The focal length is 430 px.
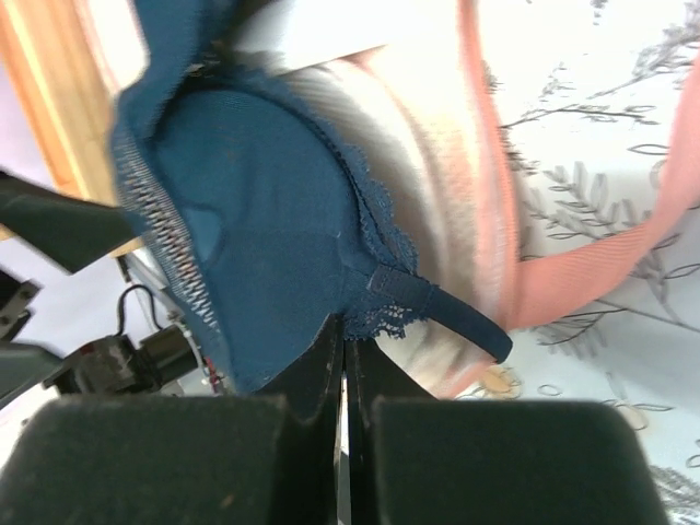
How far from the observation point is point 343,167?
14.3cm

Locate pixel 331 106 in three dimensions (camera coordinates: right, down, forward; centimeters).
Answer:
(-0.6, -5.6, 14.9)

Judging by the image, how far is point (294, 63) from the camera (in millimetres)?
154

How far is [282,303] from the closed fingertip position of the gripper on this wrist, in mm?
48

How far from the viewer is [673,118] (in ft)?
0.313

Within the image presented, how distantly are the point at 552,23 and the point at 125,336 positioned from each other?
518 mm

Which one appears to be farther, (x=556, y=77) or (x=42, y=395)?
(x=42, y=395)

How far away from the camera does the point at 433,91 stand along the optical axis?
0.420ft

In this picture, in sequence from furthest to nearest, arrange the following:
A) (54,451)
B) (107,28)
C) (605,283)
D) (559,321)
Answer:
(107,28), (559,321), (605,283), (54,451)

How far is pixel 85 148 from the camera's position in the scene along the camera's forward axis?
1.335 ft

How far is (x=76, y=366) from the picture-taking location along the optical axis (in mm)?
437

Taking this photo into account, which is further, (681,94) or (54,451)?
(681,94)

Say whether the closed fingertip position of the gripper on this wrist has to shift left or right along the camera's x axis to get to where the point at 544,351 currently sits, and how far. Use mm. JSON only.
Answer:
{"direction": "right", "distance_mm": 68}

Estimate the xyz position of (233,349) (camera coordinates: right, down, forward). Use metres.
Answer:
(-0.059, 0.041, 0.216)

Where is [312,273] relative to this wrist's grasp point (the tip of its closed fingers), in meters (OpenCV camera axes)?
(-0.014, -0.017, 0.020)

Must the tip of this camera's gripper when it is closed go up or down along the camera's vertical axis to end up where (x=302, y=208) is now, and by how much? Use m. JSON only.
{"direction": "up", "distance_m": 0.041}

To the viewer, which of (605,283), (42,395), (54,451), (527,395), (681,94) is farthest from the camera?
(42,395)

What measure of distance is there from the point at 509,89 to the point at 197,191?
0.124m

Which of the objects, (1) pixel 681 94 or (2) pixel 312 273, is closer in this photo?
(1) pixel 681 94

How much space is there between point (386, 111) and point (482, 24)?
0.036 m

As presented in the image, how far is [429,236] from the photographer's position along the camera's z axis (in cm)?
14.2

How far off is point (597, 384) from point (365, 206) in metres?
0.095

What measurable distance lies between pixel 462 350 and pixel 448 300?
1.49 inches

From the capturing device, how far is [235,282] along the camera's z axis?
0.198 m

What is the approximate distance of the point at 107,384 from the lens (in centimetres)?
43.4

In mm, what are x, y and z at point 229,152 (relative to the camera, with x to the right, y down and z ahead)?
(-48, -45, 168)

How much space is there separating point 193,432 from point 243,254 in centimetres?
16.3
